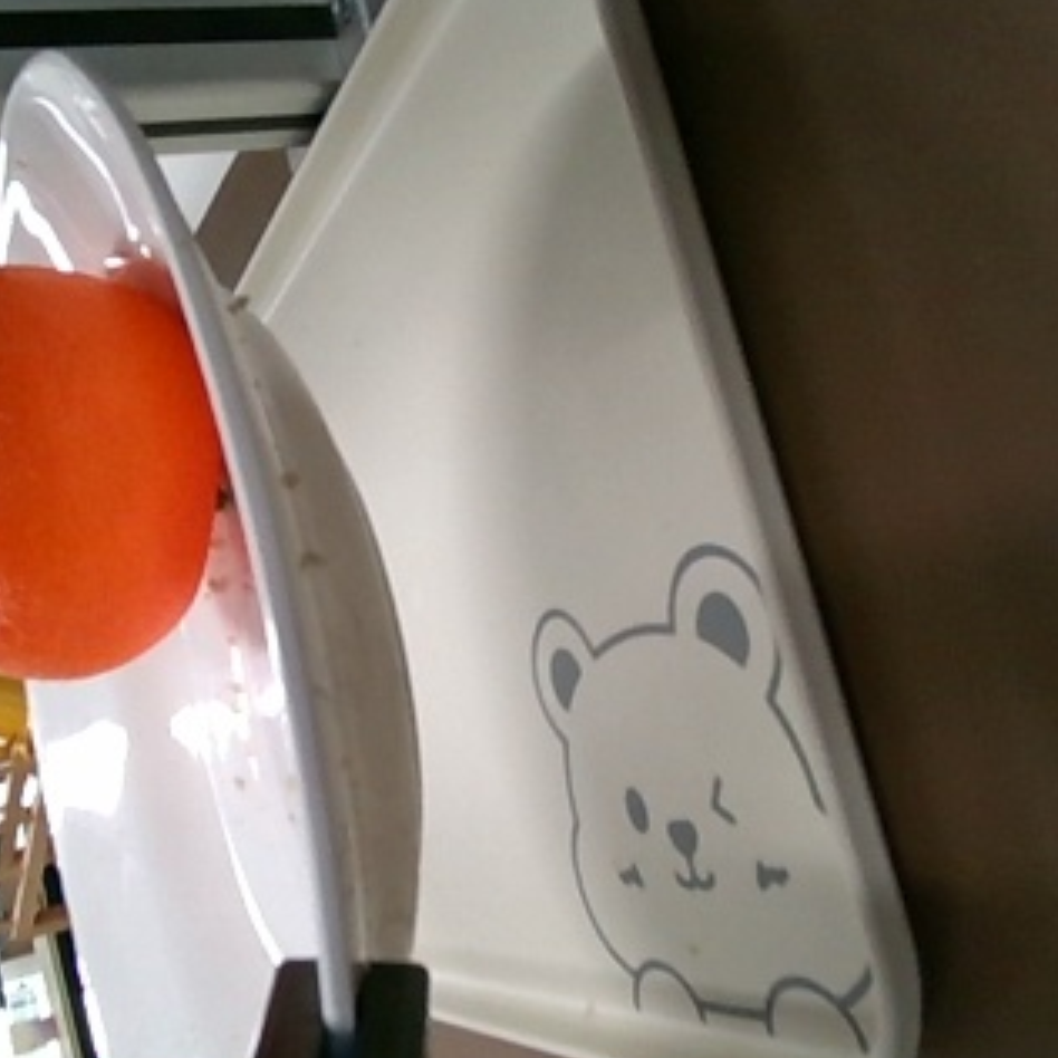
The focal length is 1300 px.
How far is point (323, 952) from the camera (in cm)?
14.3
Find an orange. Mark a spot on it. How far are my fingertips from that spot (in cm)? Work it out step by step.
Where the fingertips would meet: pixel (358, 1043), depth ≈ 16.4 cm
Orange: pixel (51, 467), depth ≈ 19.9 cm
Forward = object depth − fingertip depth = 19.9 − 16.4 = 3.5 cm
Right of the fingertips ≈ -4.9 cm
Down from the fingertips ≈ -7.6 cm
Total distance = √(forward² + right² + down²) = √(3.5² + (-4.9)² + (-7.6)²) = 9.7 cm
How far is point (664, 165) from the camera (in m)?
0.234
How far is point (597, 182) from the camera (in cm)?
26.7
